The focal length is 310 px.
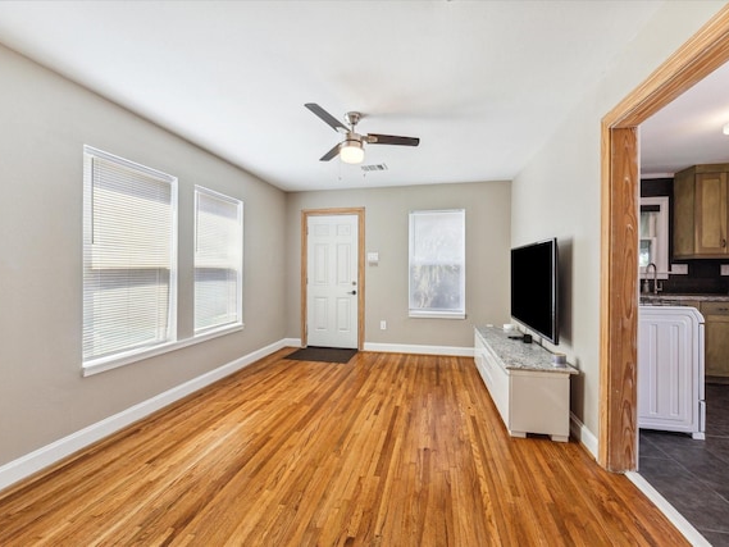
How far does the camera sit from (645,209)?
3.84 metres

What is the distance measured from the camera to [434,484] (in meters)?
1.81

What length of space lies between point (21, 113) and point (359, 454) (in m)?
2.97

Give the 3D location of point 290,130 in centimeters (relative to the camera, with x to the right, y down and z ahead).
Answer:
(-67, -130, 286)

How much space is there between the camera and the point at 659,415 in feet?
7.52

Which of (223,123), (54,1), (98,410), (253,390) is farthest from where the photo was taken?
(253,390)

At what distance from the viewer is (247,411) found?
2.76m

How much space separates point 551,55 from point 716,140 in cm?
242

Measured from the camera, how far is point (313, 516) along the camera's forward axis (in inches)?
62.5

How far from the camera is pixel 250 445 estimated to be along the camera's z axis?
2.24 meters

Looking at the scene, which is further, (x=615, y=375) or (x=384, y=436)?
(x=384, y=436)

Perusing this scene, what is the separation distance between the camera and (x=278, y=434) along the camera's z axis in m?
2.37

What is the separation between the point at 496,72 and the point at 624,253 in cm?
139

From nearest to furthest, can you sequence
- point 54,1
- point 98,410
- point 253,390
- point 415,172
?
point 54,1 → point 98,410 → point 253,390 → point 415,172

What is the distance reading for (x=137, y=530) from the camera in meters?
1.52

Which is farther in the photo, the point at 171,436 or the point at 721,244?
the point at 721,244

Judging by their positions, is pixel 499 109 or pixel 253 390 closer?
pixel 499 109

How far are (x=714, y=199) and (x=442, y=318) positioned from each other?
338 centimetres

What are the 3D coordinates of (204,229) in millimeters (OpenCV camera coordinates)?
(-1750, -476, 3455)

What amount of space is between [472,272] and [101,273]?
410cm

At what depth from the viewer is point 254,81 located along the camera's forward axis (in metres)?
2.13

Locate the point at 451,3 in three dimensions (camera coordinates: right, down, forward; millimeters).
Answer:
(417, -1292, 1489)

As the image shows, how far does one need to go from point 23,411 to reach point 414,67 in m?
3.16
